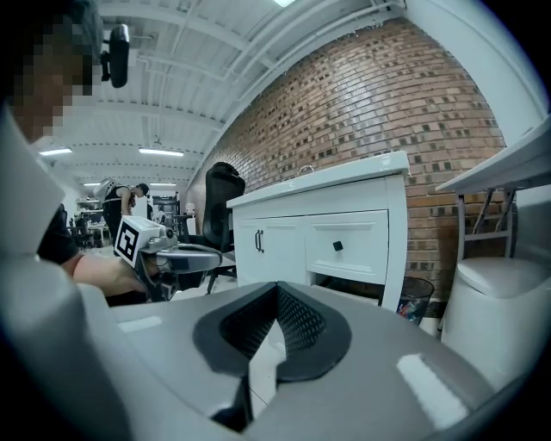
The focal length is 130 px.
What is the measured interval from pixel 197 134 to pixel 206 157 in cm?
75.3

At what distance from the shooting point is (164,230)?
207 millimetres

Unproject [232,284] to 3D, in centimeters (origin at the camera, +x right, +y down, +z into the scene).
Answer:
(-44.1, 65.2, 116.5)

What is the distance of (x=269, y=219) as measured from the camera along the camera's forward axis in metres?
0.656

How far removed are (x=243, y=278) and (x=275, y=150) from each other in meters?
1.214

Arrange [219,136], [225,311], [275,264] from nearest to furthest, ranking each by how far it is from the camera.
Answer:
1. [225,311]
2. [275,264]
3. [219,136]

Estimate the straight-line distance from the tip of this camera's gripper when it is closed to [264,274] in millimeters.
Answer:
669

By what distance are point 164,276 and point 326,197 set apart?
0.488 meters

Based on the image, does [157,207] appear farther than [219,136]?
Yes

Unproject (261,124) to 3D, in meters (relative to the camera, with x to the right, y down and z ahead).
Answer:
(-0.187, -1.152, 1.373)

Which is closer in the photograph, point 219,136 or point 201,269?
point 201,269

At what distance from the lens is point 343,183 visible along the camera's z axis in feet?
1.231

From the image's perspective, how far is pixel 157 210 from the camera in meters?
3.814

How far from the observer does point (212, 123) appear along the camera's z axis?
220.6cm

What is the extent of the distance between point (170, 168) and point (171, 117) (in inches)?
105.04

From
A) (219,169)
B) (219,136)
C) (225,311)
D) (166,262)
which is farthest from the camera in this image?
(219,136)

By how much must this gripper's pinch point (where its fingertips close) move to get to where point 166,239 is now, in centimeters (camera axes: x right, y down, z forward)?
(-20.6, -1.2, 9.9)

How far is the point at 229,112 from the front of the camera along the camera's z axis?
205.8cm

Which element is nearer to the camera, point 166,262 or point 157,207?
point 166,262

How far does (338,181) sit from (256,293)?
0.390 meters

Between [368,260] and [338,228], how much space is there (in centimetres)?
13.5

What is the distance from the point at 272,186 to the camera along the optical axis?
56.9cm

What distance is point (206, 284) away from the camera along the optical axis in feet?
3.741

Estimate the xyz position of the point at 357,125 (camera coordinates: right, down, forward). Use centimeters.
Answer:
(53.0, -61.3, 65.7)

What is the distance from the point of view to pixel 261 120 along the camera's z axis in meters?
1.365

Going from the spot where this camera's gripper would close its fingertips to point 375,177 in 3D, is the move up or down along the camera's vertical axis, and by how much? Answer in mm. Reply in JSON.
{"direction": "up", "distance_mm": 169}

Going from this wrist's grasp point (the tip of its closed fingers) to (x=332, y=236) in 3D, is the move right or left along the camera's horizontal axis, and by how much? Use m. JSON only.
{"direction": "right", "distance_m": 0.197}
